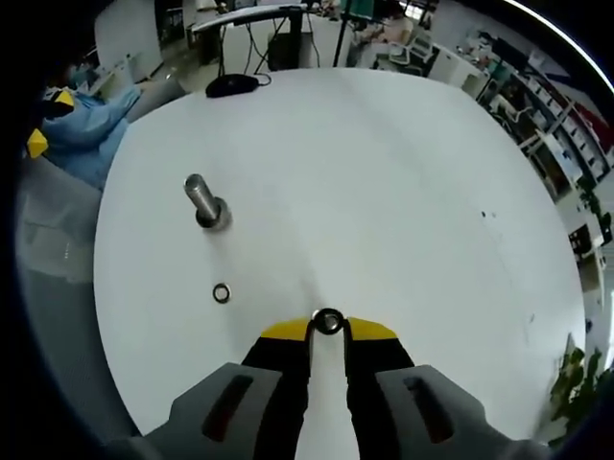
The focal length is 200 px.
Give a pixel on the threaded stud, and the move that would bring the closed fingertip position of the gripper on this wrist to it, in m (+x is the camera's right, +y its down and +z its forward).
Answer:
[204, 201], offset (-0.112, -0.079, 0.026)

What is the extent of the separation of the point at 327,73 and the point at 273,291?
1.595 ft

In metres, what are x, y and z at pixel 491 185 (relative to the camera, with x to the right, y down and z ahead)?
(0.337, -0.087, 0.288)

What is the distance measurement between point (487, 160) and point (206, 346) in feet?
1.923

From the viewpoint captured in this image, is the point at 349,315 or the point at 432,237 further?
the point at 432,237

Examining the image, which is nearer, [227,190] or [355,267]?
[355,267]

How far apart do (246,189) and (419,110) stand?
0.401 meters

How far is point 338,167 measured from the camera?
0.245 metres

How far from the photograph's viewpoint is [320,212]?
214 millimetres

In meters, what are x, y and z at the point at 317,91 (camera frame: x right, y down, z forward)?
(-0.008, -0.270, 0.332)

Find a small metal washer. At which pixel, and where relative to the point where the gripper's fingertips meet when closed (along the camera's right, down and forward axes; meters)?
(328,322), offset (-0.007, 0.004, -0.008)

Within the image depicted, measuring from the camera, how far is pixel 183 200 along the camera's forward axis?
0.661 feet

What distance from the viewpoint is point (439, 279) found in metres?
0.196

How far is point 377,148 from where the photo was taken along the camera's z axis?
0.891ft

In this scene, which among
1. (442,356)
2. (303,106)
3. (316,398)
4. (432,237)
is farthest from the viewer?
(303,106)

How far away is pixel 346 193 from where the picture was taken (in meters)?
0.229

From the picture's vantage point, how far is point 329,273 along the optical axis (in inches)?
7.38

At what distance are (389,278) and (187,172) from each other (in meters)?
0.278

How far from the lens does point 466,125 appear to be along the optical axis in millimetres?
385
